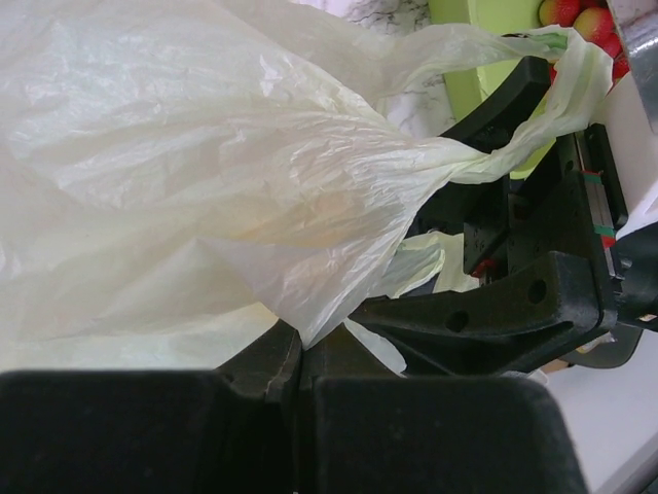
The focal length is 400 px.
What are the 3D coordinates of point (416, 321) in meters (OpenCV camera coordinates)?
(0.033, 0.027, 0.158)

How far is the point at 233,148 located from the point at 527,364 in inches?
6.48

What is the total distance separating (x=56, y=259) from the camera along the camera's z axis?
0.248m

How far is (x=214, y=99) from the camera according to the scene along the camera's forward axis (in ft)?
0.702

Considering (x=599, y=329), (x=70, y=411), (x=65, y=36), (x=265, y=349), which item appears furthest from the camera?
(x=65, y=36)

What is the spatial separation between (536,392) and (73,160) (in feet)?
0.894

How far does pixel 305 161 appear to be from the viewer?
7.09 inches

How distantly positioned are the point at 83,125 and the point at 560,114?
0.822 feet

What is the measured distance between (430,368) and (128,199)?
0.188 m

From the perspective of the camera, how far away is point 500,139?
18.8cm

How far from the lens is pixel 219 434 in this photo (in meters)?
0.041

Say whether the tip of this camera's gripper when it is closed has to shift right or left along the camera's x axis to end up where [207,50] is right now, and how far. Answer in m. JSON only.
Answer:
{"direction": "left", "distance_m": 0.060}

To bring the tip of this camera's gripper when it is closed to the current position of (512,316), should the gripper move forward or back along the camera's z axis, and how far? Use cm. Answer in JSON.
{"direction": "back", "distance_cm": 2.2}

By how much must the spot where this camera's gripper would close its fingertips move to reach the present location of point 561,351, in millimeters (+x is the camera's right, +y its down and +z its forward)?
(81, 13, -20)

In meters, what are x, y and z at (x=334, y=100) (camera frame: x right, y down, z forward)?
(0.001, -0.073, 0.195)

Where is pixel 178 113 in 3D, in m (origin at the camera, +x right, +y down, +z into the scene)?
(-0.085, -0.076, 0.221)

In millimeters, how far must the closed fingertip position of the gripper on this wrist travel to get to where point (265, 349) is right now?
58

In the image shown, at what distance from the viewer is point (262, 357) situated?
86 mm

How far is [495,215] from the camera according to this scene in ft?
0.648

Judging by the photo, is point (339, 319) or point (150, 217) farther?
point (150, 217)

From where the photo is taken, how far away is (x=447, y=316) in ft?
0.492

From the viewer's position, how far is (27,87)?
8.97 inches

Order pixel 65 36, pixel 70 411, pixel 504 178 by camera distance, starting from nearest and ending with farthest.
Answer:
1. pixel 70 411
2. pixel 504 178
3. pixel 65 36

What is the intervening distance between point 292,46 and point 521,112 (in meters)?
0.128

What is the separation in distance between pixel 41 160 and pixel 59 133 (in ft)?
0.062

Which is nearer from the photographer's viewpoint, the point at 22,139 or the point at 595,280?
the point at 595,280
